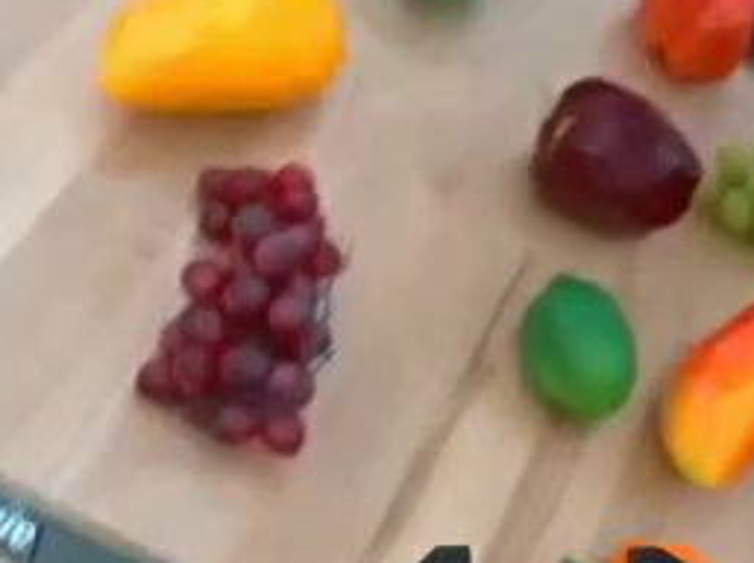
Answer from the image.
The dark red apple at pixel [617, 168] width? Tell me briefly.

Around 8.3cm, I'd say.

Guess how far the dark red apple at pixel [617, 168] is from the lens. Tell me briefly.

Estimated at 46.5cm.

